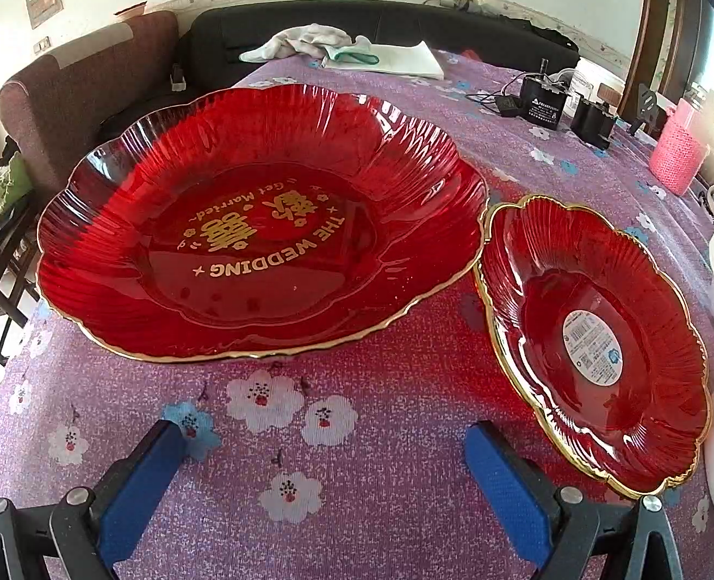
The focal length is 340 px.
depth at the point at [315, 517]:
89 millimeters
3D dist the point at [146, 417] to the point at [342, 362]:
79 millimeters
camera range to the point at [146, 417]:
100 millimeters
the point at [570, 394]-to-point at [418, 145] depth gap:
41 millimeters
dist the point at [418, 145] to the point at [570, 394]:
141 millimeters
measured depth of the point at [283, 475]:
96 millimeters
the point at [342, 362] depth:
124 millimeters
